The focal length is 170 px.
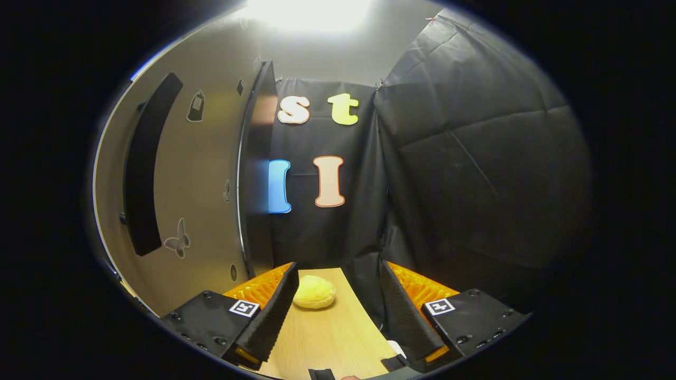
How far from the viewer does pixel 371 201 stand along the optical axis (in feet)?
3.158

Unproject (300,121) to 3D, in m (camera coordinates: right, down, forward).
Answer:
(-0.223, -0.475, 0.880)

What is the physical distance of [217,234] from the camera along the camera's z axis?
23.3cm

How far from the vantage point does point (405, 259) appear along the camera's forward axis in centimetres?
75.2

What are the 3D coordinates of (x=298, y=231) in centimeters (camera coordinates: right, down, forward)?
(-23.0, 23.9, 90.1)

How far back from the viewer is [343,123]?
94.7 cm

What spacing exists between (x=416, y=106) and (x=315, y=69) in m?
0.914

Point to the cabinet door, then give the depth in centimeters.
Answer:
(206, 174), 20.6 centimeters

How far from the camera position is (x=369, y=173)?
0.973m

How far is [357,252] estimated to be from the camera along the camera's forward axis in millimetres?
985

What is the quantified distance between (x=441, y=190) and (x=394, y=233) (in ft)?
1.545

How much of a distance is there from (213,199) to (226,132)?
0.491 feet

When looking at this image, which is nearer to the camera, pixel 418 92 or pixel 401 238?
pixel 418 92

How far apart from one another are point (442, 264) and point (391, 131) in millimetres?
716

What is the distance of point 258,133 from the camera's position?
420 millimetres

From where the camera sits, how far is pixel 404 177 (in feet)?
2.390

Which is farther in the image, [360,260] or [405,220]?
[360,260]

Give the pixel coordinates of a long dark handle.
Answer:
(144, 169)

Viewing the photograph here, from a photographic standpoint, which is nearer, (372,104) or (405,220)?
(405,220)
